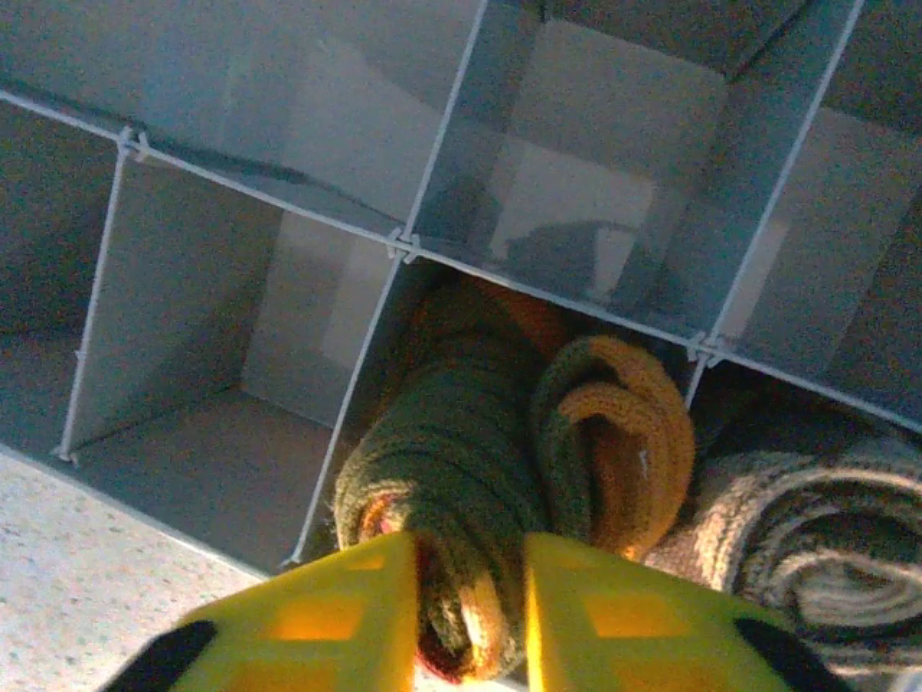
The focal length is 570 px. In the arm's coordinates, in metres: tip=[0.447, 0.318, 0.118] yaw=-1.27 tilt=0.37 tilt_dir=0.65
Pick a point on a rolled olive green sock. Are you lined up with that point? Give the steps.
Rolled olive green sock: pixel (458, 477)
Spot straight below the gripper: (471, 561)
Error right in the picture ≈ -0.002 m
Error up in the picture ≈ 0.013 m
Picture right, in the arm's axes = (cos(yaw), sin(yaw)) = (cos(-1.27), sin(-1.27)) = (0.296, -0.955)
Picture up, in the arm's axes = (-sin(yaw), cos(yaw)) = (0.955, 0.296)
Move = error right · picture right + error up · picture up = -0.002 · (0.296, -0.955) + 0.013 · (0.955, 0.296) = (0.012, 0.006) m
Goal = tip + move = (0.447, 0.318) + (0.012, 0.006) = (0.459, 0.324) m
Distance to move = √(0.012² + 0.006²) = 0.013 m
Lined up (within 0.02 m)? 0.013 < 0.02, so yes
